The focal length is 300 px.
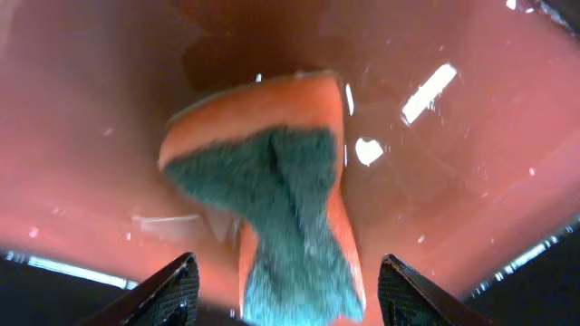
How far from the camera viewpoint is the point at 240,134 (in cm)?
7.4

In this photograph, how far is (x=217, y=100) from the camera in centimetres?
8.9

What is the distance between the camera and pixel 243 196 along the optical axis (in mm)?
82

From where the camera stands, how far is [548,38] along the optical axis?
0.284 ft

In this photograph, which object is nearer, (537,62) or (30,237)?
(537,62)

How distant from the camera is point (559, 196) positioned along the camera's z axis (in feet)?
0.397

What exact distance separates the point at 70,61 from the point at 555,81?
15.0cm

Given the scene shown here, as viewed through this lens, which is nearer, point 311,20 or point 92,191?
point 311,20

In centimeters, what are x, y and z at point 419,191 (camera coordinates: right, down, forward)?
(5.2, 1.2, 11.6)

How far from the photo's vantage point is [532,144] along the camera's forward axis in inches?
4.20

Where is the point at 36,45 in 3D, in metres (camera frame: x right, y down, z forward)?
(-0.071, -0.033, 0.082)

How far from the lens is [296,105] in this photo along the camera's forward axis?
7.7 cm

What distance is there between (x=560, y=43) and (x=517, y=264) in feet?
0.355

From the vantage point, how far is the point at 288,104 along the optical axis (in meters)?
0.077

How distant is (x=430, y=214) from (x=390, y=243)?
0.022 meters

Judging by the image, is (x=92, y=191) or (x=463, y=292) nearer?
(x=92, y=191)

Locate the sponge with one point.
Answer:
[271,181]

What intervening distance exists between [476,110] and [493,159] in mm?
24
